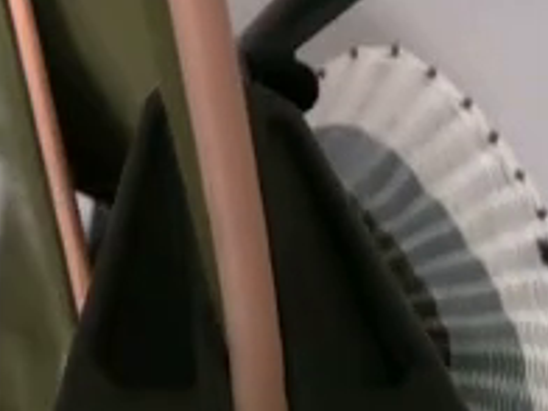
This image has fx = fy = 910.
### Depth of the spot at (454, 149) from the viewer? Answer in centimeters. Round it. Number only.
78

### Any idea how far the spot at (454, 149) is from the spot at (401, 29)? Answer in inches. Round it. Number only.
19

